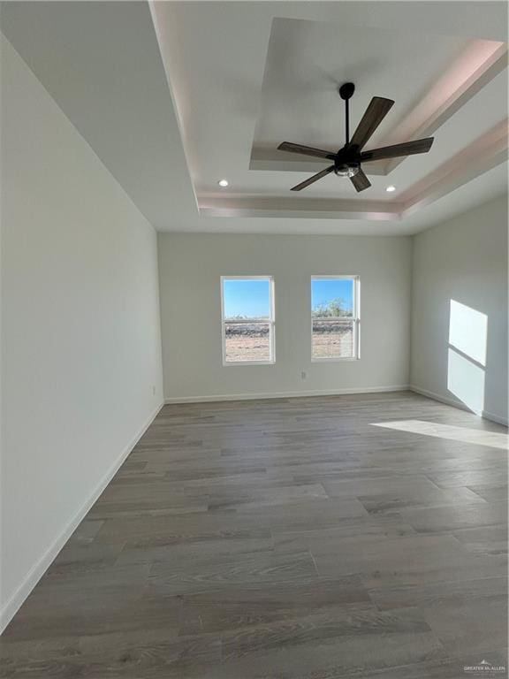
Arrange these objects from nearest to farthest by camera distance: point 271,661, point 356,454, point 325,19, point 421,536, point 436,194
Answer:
point 271,661 < point 325,19 < point 421,536 < point 356,454 < point 436,194

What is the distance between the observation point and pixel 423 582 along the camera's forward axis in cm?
141

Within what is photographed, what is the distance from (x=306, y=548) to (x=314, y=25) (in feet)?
10.1

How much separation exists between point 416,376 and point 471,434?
1867 mm

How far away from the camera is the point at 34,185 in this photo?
150 cm

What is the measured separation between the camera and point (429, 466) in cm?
249

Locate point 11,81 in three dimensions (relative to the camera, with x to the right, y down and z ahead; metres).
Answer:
(-1.17, -1.24, 1.35)

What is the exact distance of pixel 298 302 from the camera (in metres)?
4.76

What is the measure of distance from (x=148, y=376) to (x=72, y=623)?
265 centimetres

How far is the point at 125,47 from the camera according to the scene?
140cm

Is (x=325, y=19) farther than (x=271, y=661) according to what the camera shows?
Yes

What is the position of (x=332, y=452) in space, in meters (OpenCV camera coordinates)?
(0.78, 1.13, 2.81)

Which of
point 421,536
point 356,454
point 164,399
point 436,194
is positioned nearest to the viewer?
point 421,536

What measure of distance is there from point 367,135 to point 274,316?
294cm

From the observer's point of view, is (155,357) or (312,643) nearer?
(312,643)

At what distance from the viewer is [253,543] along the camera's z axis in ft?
5.50

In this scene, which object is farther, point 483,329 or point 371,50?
point 483,329

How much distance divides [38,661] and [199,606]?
2.06ft

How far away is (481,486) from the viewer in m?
2.19

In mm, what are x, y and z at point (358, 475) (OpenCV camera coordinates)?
(884, 1155, 2389)

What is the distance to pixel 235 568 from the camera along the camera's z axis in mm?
1507

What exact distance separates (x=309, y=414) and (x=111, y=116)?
3.70 meters

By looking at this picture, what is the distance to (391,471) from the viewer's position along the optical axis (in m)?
2.43
